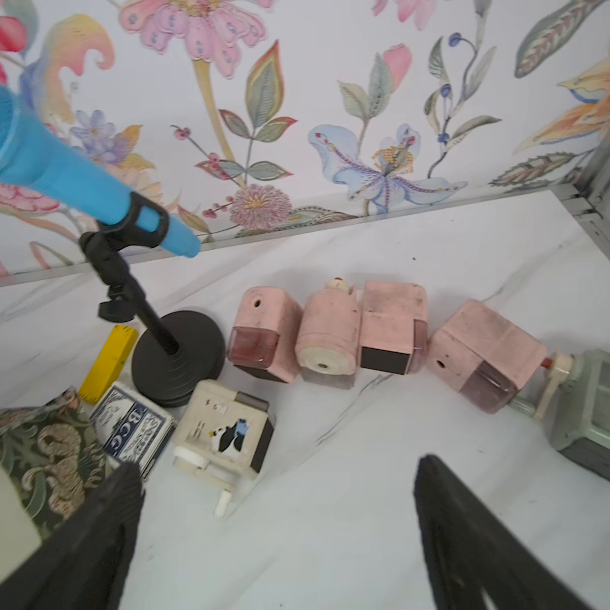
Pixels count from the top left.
Tell me, which is farther from the gripper's fingertips: the flat yellow bar or the dark printed card box near (134, 430)?
Answer:
flat yellow bar
i want the dark printed card box near (134, 430) where the black stand near (179, 362) is. how far left/right, up/down and forward/back in camera terms? Use cm.
Answer:
right by 3.6, then up by 5.9, then forward by 3.1
